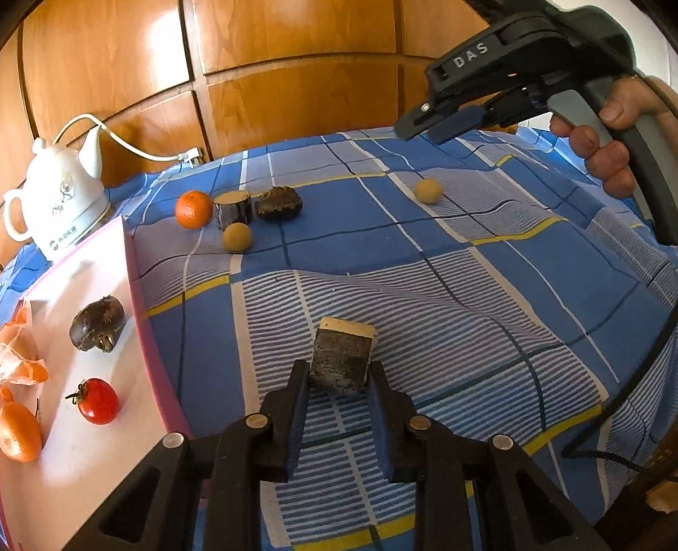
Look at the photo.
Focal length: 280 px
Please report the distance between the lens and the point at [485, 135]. The point at [485, 135] sits about 49.4 cm away.
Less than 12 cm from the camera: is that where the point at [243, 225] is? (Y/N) N.
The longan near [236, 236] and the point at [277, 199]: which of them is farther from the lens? Looks like the point at [277, 199].
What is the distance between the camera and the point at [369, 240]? Looks like 21.2 cm.
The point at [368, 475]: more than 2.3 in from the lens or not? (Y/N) Y.
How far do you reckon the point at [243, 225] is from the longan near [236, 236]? 1.1 cm or so.
